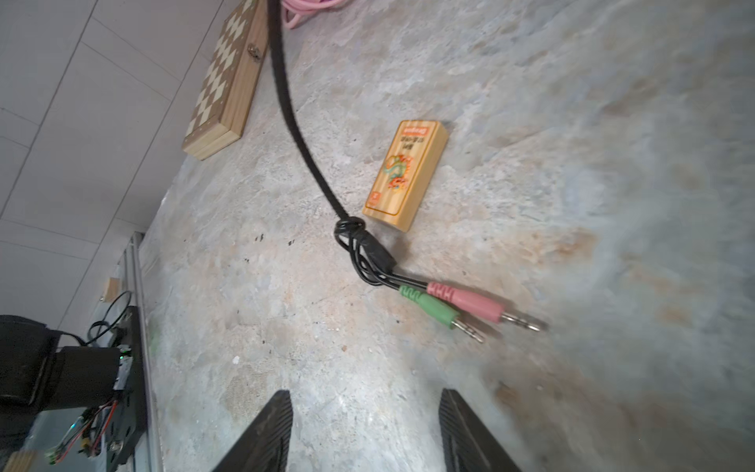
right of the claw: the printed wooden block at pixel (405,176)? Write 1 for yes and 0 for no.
1

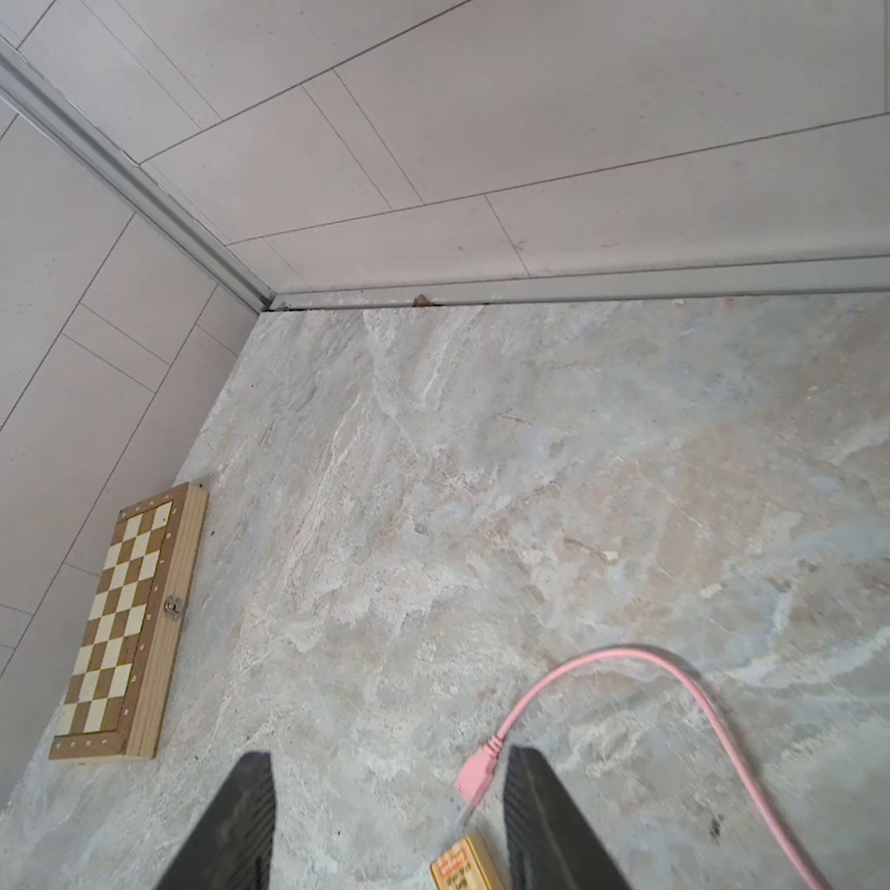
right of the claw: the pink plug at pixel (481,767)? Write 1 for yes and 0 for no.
1

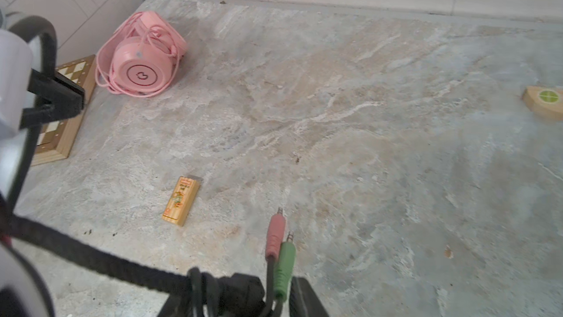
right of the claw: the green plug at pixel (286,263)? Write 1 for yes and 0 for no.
1

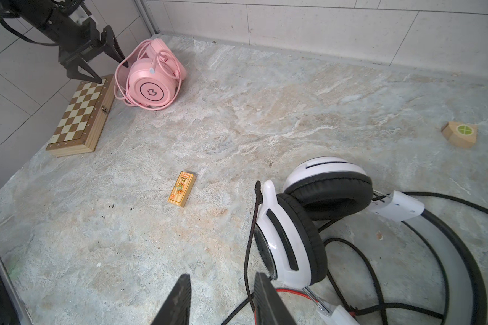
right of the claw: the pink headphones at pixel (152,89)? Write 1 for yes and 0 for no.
0

